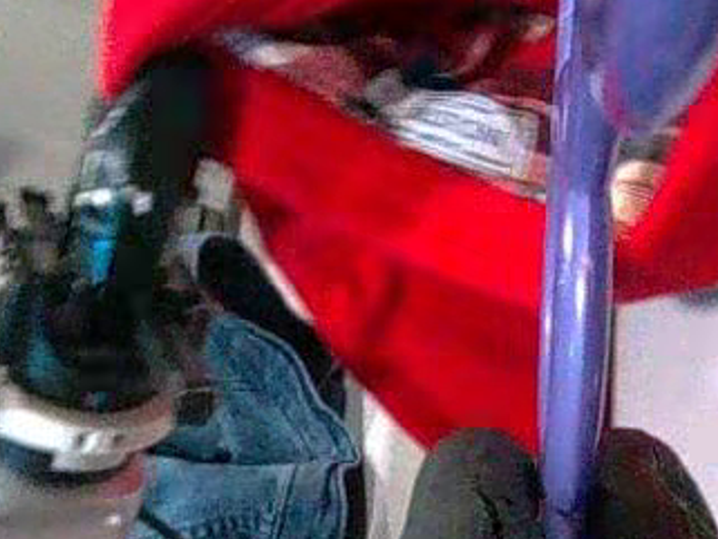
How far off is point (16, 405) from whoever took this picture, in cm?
26.1 cm
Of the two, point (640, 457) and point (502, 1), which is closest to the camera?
Point (640, 457)
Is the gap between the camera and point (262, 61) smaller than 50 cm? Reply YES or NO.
YES
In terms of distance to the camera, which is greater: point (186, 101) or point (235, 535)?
Point (235, 535)
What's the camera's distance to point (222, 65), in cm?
25.4 cm
